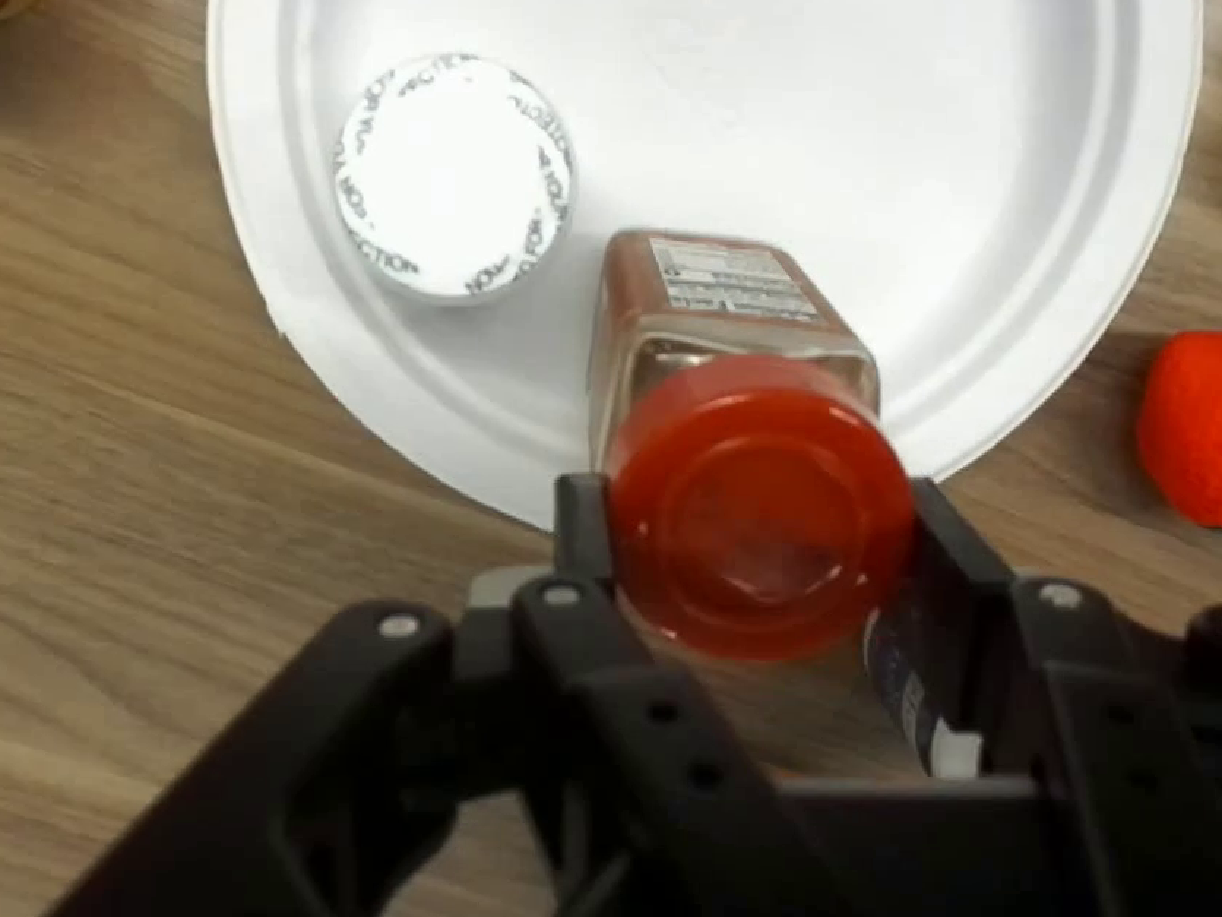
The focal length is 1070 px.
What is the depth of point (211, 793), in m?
0.092
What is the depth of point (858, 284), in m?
0.264
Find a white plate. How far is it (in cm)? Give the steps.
Pixel: (857, 56)
Endpoints: (228, 194), (1170, 194)
Size in pixels = 1170 - 228 = 942 px
Real size ≈ 21.3 cm
Distance from the camera = focal length * real size / size in pixels = 1070 * 21.3 / 942 = 24.2 cm
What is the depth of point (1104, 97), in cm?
24.3
